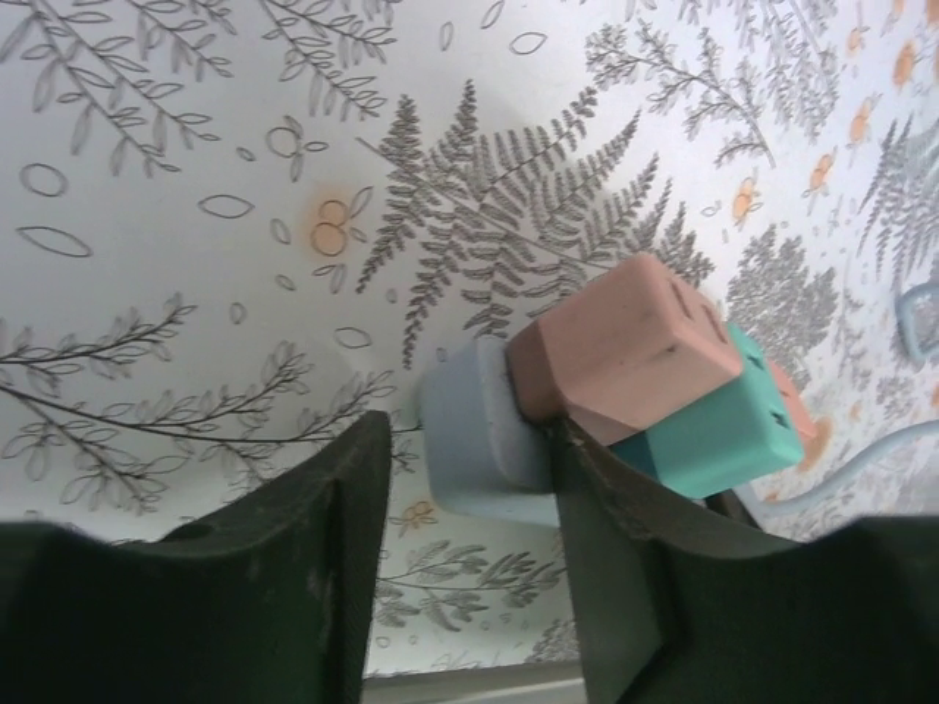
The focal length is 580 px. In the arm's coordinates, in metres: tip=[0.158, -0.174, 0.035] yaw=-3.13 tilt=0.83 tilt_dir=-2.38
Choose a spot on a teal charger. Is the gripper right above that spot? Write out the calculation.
Teal charger: pixel (735, 436)
Where the gripper would land: (468, 425)
Offset right in the image ≈ 0.054 m
Offset up in the image ≈ -0.003 m
Image right, in the arm's axes = (cos(yaw), sin(yaw)) = (cos(-3.13), sin(-3.13)) = (-1.000, -0.012)
Image up, in the arm's axes = (-sin(yaw), cos(yaw)) = (0.012, -1.000)
Move = offset right × image right + offset up × image up = 0.054 × (-1.000, -0.012) + (-0.003) × (0.012, -1.000) = (-0.054, 0.002) m
Goal = tip + move = (0.158, -0.174) + (-0.054, 0.002) = (0.104, -0.172) m
Length of the move = √((-0.054)² + 0.002²) = 0.054 m
Lined up (within 0.02 m)? 0.054 ≥ 0.02, so no
